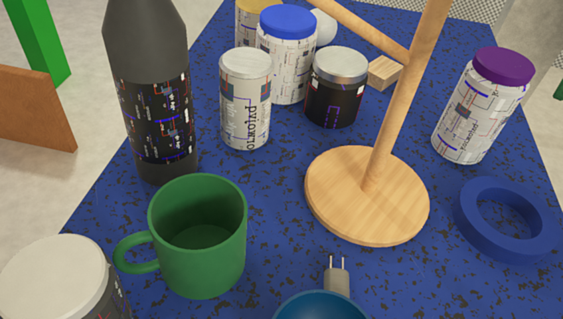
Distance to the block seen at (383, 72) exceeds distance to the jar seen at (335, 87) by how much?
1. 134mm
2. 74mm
1.
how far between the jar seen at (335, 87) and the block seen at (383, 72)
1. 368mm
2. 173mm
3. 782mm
2.
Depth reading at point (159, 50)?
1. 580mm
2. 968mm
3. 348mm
3.
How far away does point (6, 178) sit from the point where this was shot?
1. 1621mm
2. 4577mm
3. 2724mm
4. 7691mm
1.
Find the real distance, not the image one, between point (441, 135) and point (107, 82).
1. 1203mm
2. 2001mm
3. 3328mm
2.
